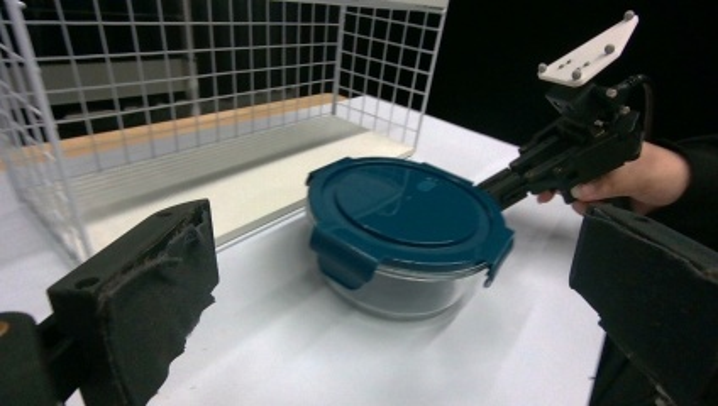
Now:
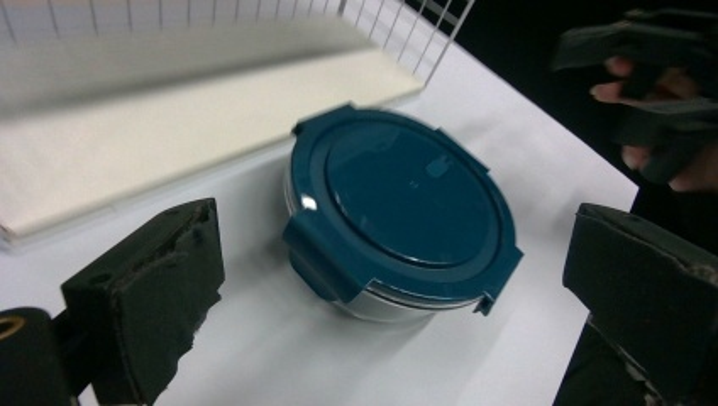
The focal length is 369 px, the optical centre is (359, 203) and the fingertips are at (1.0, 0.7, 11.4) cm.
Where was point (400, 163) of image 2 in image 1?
[395, 186]
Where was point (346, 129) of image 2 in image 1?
[348, 172]
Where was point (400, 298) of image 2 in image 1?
[414, 271]
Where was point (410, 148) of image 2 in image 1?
[401, 176]
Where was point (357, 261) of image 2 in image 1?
[369, 247]
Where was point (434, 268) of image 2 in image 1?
[438, 247]
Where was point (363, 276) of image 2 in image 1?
[377, 255]
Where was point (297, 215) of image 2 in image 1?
[318, 225]
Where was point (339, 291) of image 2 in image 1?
[361, 272]
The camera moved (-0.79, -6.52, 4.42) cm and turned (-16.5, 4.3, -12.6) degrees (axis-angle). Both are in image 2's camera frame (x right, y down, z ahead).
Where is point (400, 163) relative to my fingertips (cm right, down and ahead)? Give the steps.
In image 1: (395, 186)
Lens distortion: small
Corrected for the turn = (395, 186) rotated by (16.5, -4.3, 12.6) degrees = (383, 82)
Shift in y = 82 - 163 = -81 px
Pixels from centre = 82 - 203 = -121 px
Depth = (focal length · move down - pixels from centre · move ahead) / shift = (369 · (-6.52) - (-121) · 4.42) / (-81) = (-2405.88 - (-534.82)) / (-81) = -1871.06 / (-81) = 23.1 cm
Right of the camera = (x - centre x) · depth / focal length = (400 - 359) · 23.1 / 369 = 2.6 cm
Down from the camera = (y - centre y) · depth / focal length = (163 - 203) · 23.1 / 369 = -2.5 cm
Offset = (right, down, depth) - fingertips = (2.6, -2.5, 23.1) - (1.0, 0.7, 11.4) = (1.6, -3.2, 11.7) cm
Would closing now pinch that exact spot? no
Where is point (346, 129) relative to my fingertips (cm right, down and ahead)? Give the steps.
In image 1: (348, 172)
Lens distortion: small
Corrected for the turn = (348, 172) rotated by (16.5, -4.3, 12.6) degrees = (338, 55)
Shift in y = 55 - 129 = -74 px
Pixels from centre = 55 - 203 = -148 px
Depth = (focal length · move down - pixels from centre · move ahead) / shift = (369 · (-6.52) - (-148) · 4.42) / (-74) = (-2405.88 - (-654.16)) / (-74) = -1751.72 / (-74) = 23.7 cm
Right of the camera = (x - centre x) · depth / focal length = (346 - 359) · 23.7 / 369 = -0.8 cm
Down from the camera = (y - centre y) · depth / focal length = (129 - 203) · 23.7 / 369 = -4.8 cm
Offset = (right, down, depth) - fingertips = (-0.8, -4.8, 23.7) - (1.0, 0.7, 11.4) = (-1.8, -5.5, 12.3) cm
Would closing now pinch that exact spot? no
